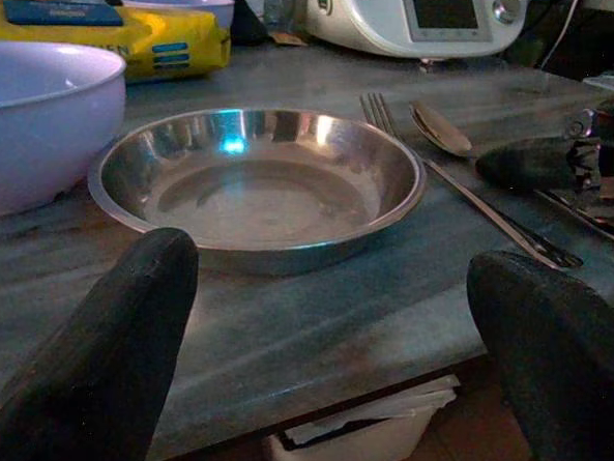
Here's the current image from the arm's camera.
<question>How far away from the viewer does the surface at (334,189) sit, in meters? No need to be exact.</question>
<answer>It's 0.24 m away.</answer>
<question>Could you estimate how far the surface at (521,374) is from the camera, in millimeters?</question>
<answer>Looks like 78 mm.</answer>
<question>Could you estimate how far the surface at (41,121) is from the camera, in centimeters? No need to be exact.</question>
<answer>Around 17 cm.</answer>
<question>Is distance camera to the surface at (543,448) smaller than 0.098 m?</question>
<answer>yes</answer>
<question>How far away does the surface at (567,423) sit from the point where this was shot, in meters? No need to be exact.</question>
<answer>The surface at (567,423) sits about 0.07 m away.</answer>
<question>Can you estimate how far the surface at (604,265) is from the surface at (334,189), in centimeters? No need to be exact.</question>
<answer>Approximately 13 cm.</answer>
